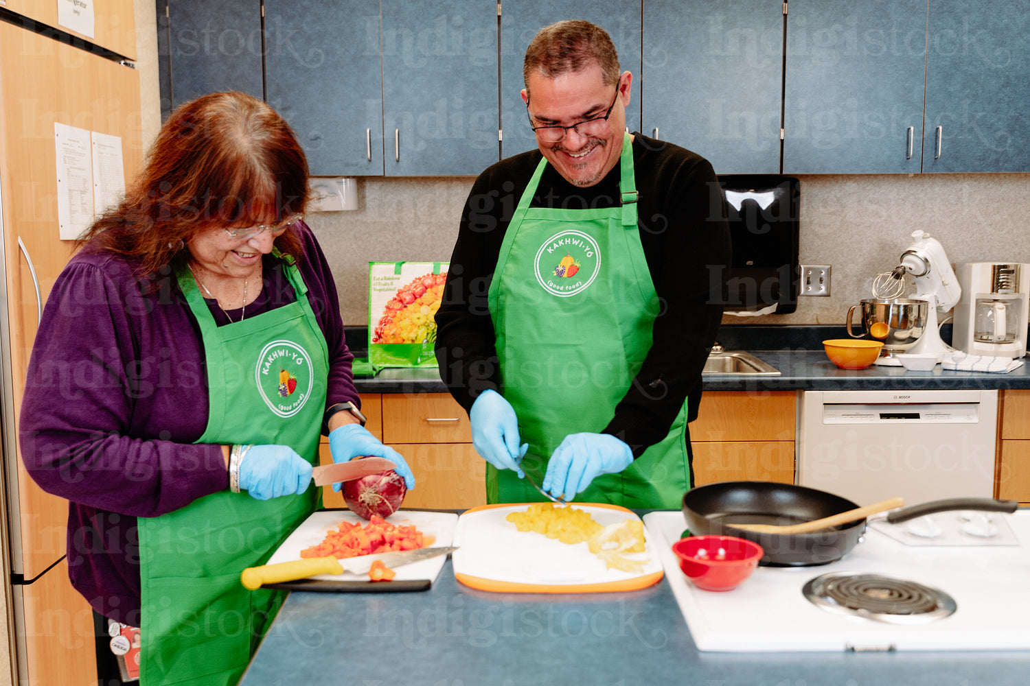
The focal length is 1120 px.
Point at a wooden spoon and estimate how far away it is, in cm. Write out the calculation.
Position in the image: (824, 521)
Edges: (727, 525), (902, 504)
Span in pixels = sqrt((902 - 727)^2 + (525 - 504)^2) = 176 px
True span ≈ 24.9 cm
Distance from the camera = focal length * true span / span in pixels = 1120 * 24.9 / 176 = 158.5 cm
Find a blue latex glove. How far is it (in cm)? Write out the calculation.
Position in the image: (584, 463)
Edges: (541, 484), (624, 443)
Span in pixels = sqrt((624 - 541)^2 + (484 - 443)^2) = 93 px
True span ≈ 15.1 cm
Distance from the camera = focal length * true span / span in pixels = 1120 * 15.1 / 93 = 181.8 cm
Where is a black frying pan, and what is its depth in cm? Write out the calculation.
Position in the image: (797, 509)
Edges: (683, 515), (1013, 509)
Span in pixels = sqrt((1013 - 683)^2 + (515 - 509)^2) = 330 px
True span ≈ 50.8 cm
Distance from the camera = focal length * true span / span in pixels = 1120 * 50.8 / 330 = 172.4 cm
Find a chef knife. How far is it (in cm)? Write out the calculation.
Position in the image: (333, 564)
Edges: (240, 577), (456, 548)
Span in pixels = sqrt((456 - 240)^2 + (577 - 548)^2) = 218 px
True span ≈ 30.7 cm
Distance from the camera = focal length * true span / span in pixels = 1120 * 30.7 / 218 = 157.7 cm
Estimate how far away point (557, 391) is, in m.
2.074
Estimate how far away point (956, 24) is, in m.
3.261
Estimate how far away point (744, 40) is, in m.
3.281
